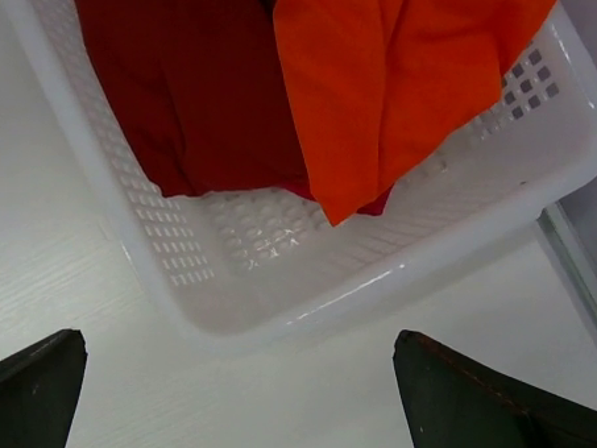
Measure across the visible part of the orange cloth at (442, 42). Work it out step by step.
Actual span ≈ 13.9 cm
Edge pixels: (287, 89), (549, 10)
Span in pixels = sqrt((549 - 287)^2 + (89 - 10)^2) = 274 px
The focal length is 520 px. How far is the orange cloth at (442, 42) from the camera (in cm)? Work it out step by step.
Distance = focal length * actual span / span in pixels = 520 * 13.9 / 274 = 26.4 cm
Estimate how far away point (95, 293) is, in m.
0.373
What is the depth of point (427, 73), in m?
0.288
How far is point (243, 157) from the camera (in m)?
0.314
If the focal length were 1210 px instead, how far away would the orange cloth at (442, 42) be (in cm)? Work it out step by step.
Distance = focal length * actual span / span in pixels = 1210 * 13.9 / 274 = 61.4 cm
